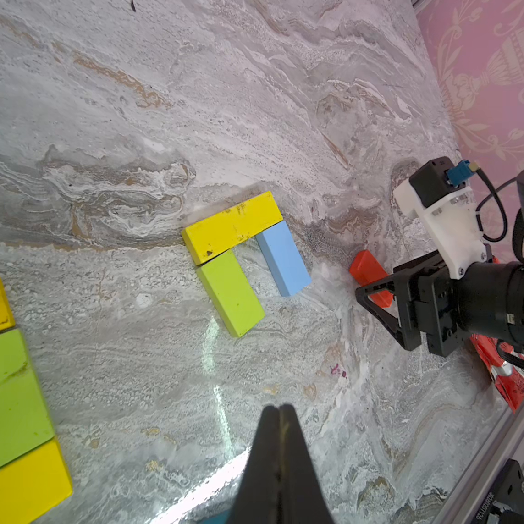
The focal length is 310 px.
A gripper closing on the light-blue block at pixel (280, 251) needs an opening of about 0.031 m.
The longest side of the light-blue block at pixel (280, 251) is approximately 0.060 m.
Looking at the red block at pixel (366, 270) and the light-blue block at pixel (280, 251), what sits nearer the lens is the light-blue block.
